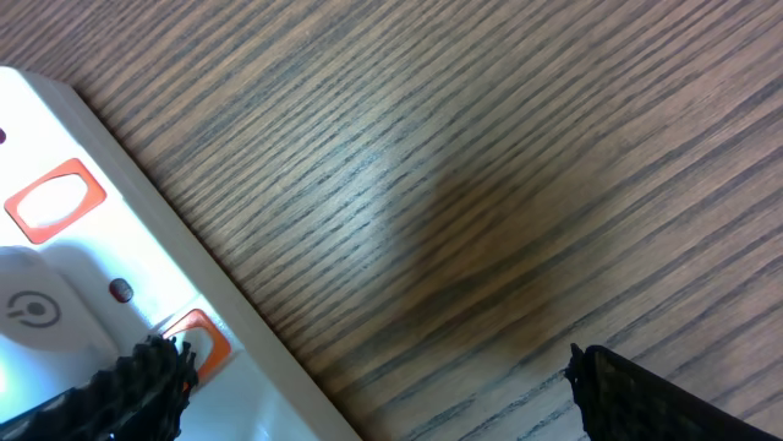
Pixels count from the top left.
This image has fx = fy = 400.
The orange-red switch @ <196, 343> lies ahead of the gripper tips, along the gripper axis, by 1.1cm.
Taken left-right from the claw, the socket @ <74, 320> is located 7.1cm left.
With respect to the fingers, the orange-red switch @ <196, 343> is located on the left.
